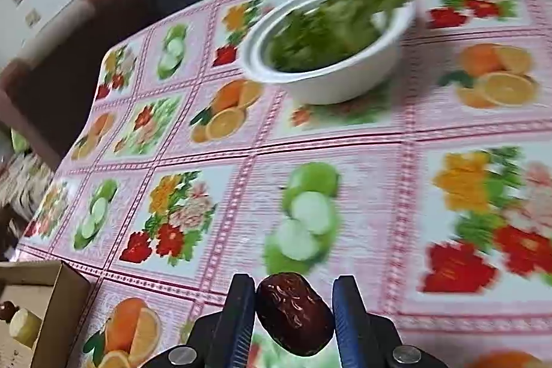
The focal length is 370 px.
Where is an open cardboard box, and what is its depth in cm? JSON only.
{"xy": [65, 287], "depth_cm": 26.2}
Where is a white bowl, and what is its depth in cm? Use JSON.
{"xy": [341, 78], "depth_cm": 24.7}
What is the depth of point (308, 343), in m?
0.11
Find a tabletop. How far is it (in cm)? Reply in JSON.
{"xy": [509, 138], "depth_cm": 20.1}
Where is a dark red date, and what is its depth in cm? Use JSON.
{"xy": [294, 314], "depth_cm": 11.5}
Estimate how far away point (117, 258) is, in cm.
29.6
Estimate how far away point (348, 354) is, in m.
0.09
